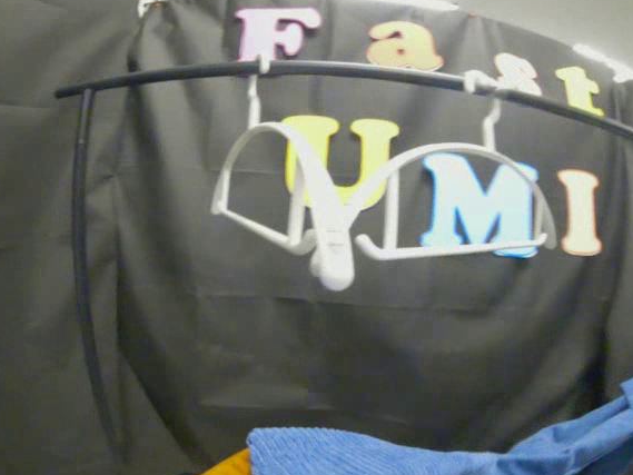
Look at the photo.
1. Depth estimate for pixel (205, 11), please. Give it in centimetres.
About 96 cm.
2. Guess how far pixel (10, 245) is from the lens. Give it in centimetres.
About 57 cm.
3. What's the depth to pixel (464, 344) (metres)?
About 0.94 m.
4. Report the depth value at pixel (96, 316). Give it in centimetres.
About 78 cm.
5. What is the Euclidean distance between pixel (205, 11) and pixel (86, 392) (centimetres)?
About 142 cm.
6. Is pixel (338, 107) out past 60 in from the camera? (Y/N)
N.
